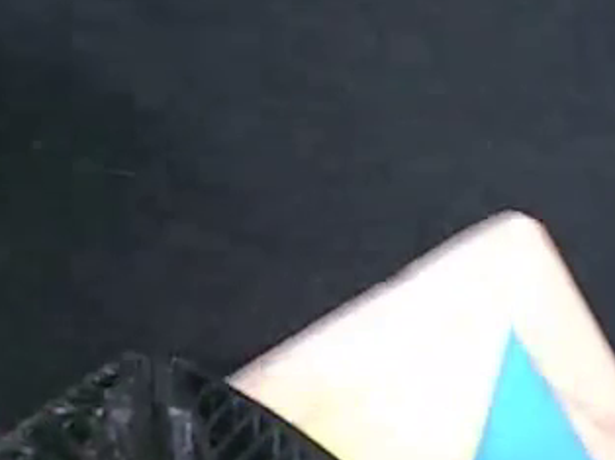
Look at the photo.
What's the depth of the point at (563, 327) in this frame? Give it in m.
0.142m

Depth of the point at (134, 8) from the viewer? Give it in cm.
13.1cm

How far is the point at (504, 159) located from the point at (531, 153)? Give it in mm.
4mm

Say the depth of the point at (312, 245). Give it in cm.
13.8cm

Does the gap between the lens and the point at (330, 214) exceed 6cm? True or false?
true

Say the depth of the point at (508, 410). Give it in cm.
14.0cm

